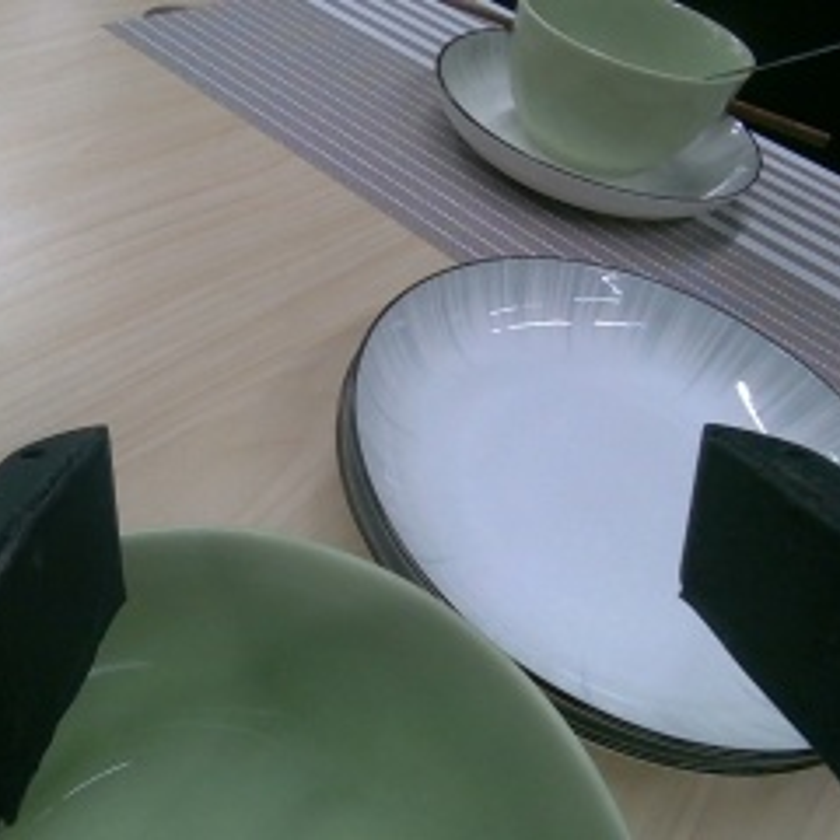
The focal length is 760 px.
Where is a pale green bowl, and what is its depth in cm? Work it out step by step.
Location: (631, 68)
Opposite edges: (512, 87), (740, 87)
Size in the image = 740 − 512 = 228 px
Physical size ≈ 10.6 cm
Depth = focal length × physical size / size in the image = 760 × 10.6 / 228 = 35.3 cm
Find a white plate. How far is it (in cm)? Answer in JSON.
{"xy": [708, 176], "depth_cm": 40.3}
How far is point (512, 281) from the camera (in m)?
0.277
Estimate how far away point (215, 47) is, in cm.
44.1
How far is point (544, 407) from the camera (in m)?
0.265
